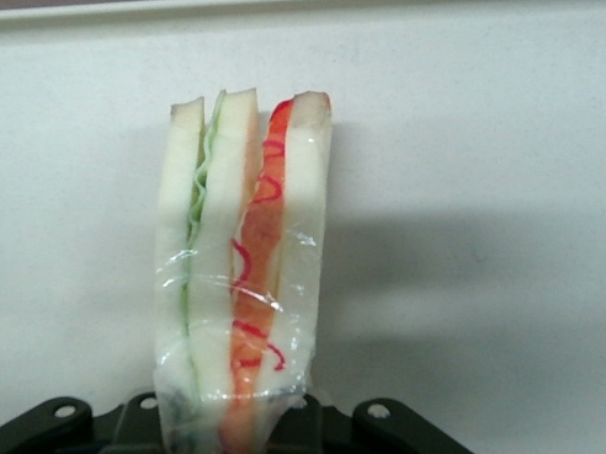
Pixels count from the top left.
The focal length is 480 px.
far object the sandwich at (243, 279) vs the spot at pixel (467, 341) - the spot at pixel (467, 341)
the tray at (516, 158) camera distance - 200 mm
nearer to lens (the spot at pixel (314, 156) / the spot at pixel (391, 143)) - the spot at pixel (314, 156)
